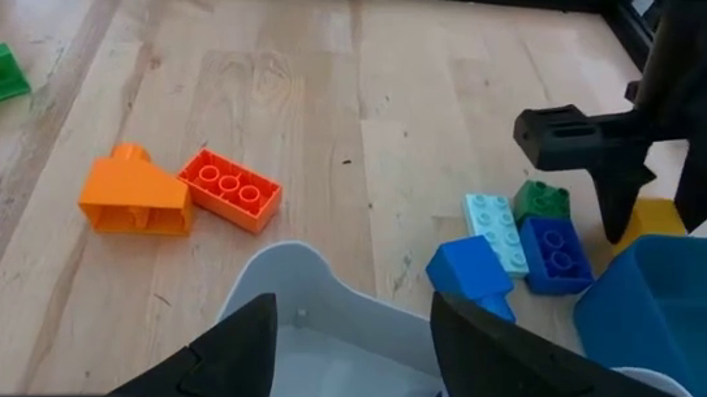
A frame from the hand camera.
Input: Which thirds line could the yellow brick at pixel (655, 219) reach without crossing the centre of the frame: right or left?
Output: Right
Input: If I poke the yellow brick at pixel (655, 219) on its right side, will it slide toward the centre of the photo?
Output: Yes
